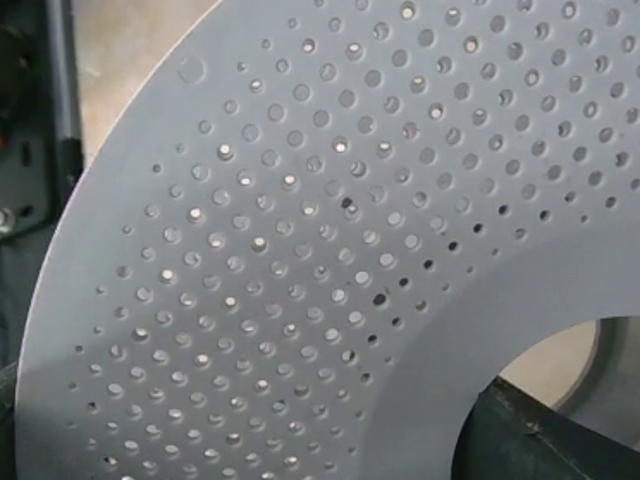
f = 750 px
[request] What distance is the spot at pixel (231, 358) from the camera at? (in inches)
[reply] ~4.4 in
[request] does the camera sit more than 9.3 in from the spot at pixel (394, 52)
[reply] nope
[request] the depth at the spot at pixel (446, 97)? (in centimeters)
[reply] ~10.8 cm
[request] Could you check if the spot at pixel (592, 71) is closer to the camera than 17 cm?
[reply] yep
